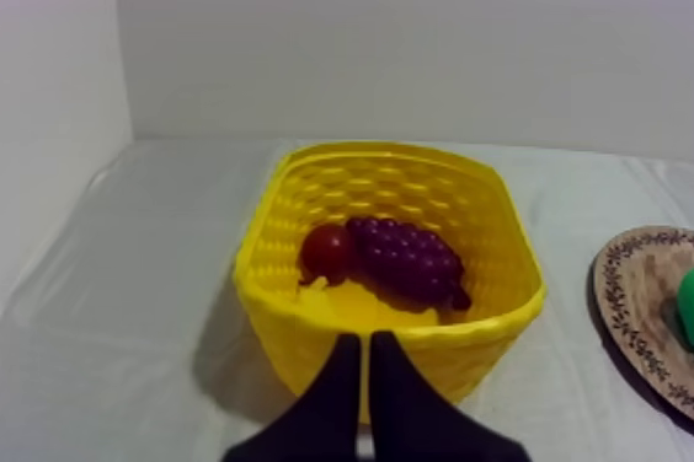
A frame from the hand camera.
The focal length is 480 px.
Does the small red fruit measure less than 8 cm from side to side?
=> Yep
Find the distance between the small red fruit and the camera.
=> 40.8 cm
